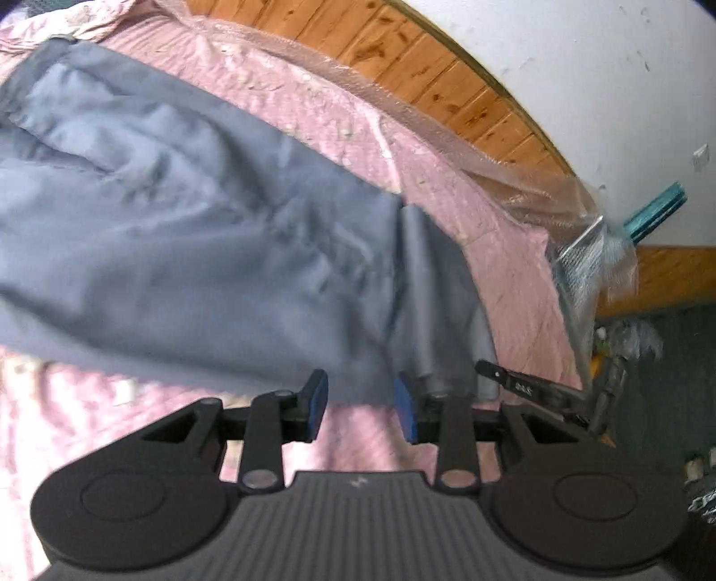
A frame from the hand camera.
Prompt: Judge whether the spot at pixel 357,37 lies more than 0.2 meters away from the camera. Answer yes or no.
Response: Yes

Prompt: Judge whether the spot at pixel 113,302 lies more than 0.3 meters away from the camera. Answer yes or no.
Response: No

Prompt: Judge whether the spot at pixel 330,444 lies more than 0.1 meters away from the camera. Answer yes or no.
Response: Yes

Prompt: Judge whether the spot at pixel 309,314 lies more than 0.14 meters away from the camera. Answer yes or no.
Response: Yes

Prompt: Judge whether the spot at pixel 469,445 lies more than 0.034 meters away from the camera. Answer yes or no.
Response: Yes

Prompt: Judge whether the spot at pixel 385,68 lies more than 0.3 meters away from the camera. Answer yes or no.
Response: Yes

